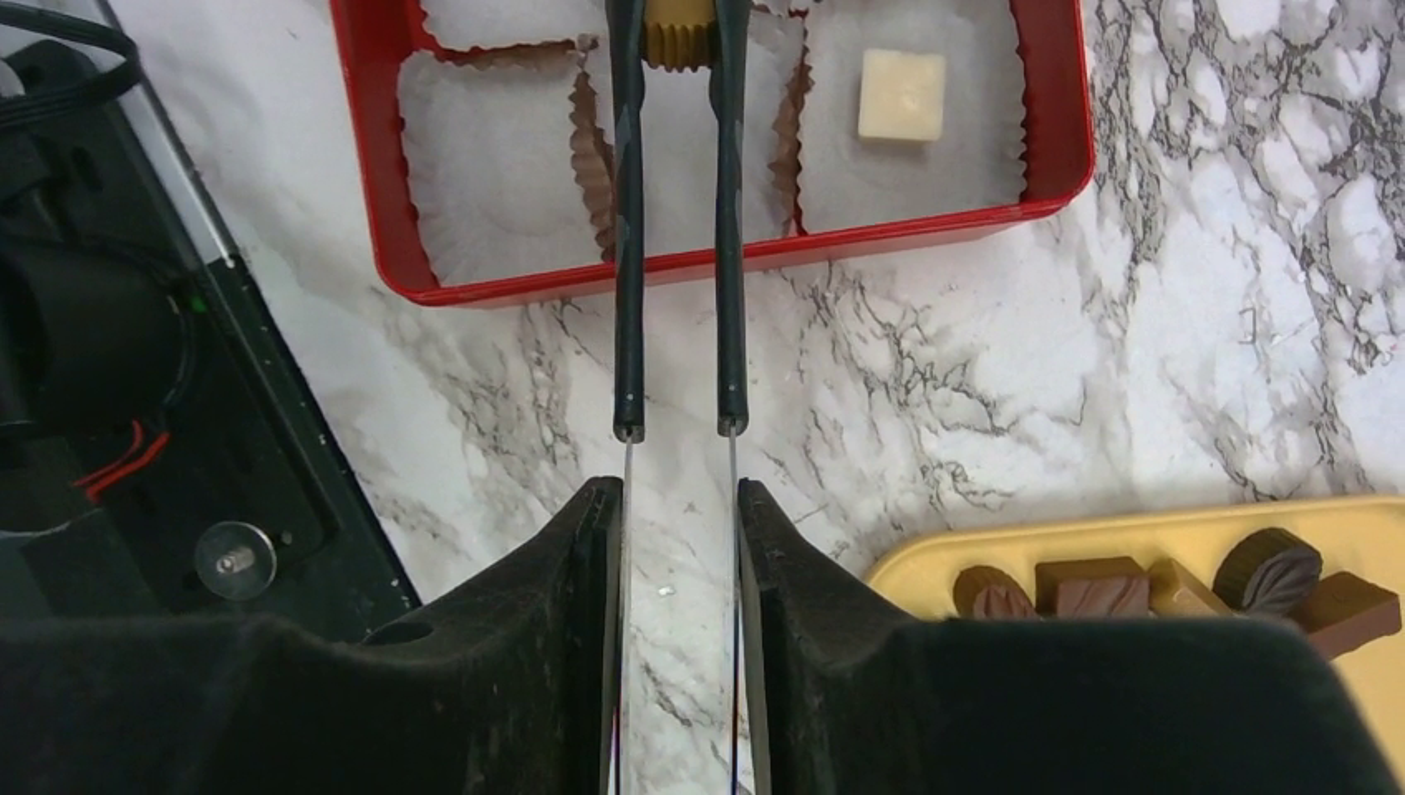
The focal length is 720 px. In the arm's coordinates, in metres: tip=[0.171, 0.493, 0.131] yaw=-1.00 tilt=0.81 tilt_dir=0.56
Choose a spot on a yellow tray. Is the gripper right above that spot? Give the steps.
Yellow tray: at (1354, 529)
Spot straight below the gripper: (692, 435)
Gap right in the picture ≈ 0.241 m
Gap up in the picture ≈ -0.037 m
Picture right, in the arm's axes = (cos(yaw), sin(yaw)) = (cos(-1.00), sin(-1.00)) = (0.540, -0.841)
Picture up, in the arm's axes = (-sin(yaw), cos(yaw)) = (0.841, 0.540)
Move = gap right × picture right + gap up × picture up = 0.241 × (0.540, -0.841) + (-0.037) × (0.841, 0.540) = (0.099, -0.223) m
Target = tip + move = (0.171, 0.493) + (0.099, -0.223) = (0.270, 0.270) m
Distance to move = √(0.099² + (-0.223)²) = 0.244 m
Lined up (within 0.02 m)? 0.244 ≥ 0.02, so no
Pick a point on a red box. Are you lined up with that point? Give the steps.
Red box: at (383, 33)
Spot straight below the gripper: (692, 435)
Gap right in the picture ≈ -0.094 m
Gap up in the picture ≈ 0.130 m
Picture right, in the arm's axes = (cos(yaw), sin(yaw)) = (cos(-1.00), sin(-1.00)) = (0.540, -0.841)
Picture up, in the arm's axes = (-sin(yaw), cos(yaw)) = (0.841, 0.540)
Move = gap right × picture right + gap up × picture up = -0.094 × (0.540, -0.841) + 0.130 × (0.841, 0.540) = (0.059, 0.149) m
Target = tip + move = (0.171, 0.493) + (0.059, 0.149) = (0.230, 0.642) m
Distance to move = √(0.059² + 0.149²) = 0.160 m
Lined up (within 0.02 m)? 0.160 ≥ 0.02, so no
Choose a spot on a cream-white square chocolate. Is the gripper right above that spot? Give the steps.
Cream-white square chocolate: at (905, 75)
Spot straight below the gripper: (692, 435)
Gap right in the picture ≈ 0.070 m
Gap up in the picture ≈ 0.118 m
Picture right, in the arm's axes = (cos(yaw), sin(yaw)) = (cos(-1.00), sin(-1.00)) = (0.540, -0.841)
Picture up, in the arm's axes = (-sin(yaw), cos(yaw)) = (0.841, 0.540)
Move = gap right × picture right + gap up × picture up = 0.070 × (0.540, -0.841) + 0.118 × (0.841, 0.540) = (0.137, 0.005) m
Target = tip + move = (0.171, 0.493) + (0.137, 0.005) = (0.308, 0.498) m
Distance to move = √(0.137² + 0.005²) = 0.137 m
Lined up (within 0.02 m)? 0.137 ≥ 0.02, so no
